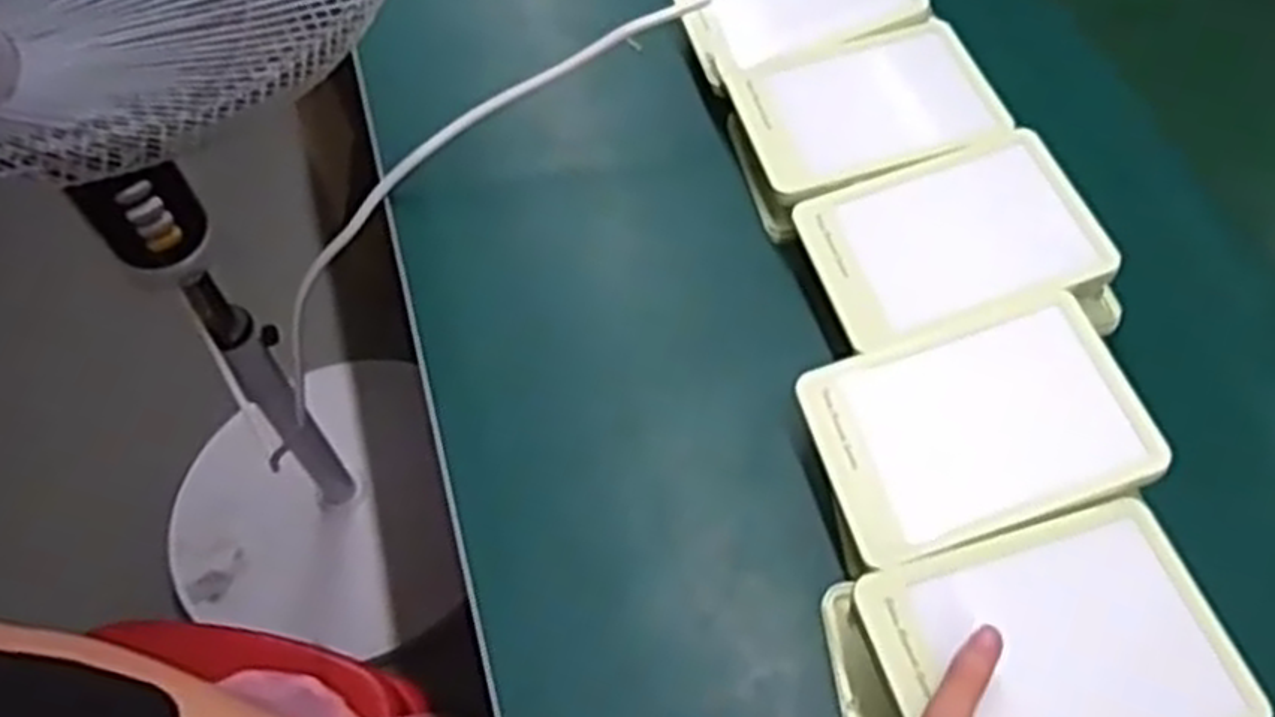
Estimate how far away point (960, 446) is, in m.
0.461
